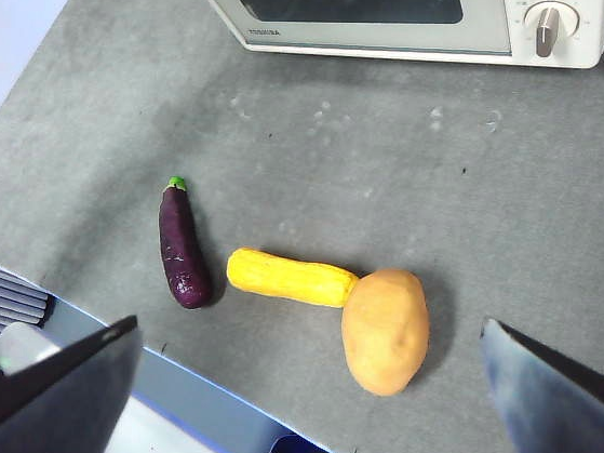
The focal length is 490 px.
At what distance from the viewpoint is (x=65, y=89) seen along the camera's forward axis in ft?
2.502

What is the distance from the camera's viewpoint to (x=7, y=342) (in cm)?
61.1

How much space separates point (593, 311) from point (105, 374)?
0.340 m

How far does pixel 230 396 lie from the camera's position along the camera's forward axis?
0.440 metres

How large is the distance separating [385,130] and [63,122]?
1.649ft

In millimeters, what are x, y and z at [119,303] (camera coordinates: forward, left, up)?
(542, 201, -85)

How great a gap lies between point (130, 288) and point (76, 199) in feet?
0.587

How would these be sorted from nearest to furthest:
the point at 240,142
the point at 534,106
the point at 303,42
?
the point at 534,106 → the point at 303,42 → the point at 240,142

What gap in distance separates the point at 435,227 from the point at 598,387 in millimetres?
330

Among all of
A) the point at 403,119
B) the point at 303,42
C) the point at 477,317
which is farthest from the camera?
the point at 303,42

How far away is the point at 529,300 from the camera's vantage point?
360 millimetres

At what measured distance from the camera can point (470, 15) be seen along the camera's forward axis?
0.385m

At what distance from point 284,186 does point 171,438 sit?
26.2 centimetres

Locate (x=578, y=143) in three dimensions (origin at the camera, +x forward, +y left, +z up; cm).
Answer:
(38.9, -22.2, 6.7)

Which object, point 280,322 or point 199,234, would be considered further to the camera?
point 199,234

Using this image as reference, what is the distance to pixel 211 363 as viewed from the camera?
0.460 metres

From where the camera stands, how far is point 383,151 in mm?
467

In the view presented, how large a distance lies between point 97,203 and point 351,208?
1.136 feet

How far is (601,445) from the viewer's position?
0.085m

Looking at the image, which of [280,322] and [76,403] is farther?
[280,322]

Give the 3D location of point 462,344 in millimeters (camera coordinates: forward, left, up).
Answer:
(368, -123, -90)

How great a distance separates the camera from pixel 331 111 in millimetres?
516

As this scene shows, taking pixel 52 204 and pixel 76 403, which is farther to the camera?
pixel 52 204
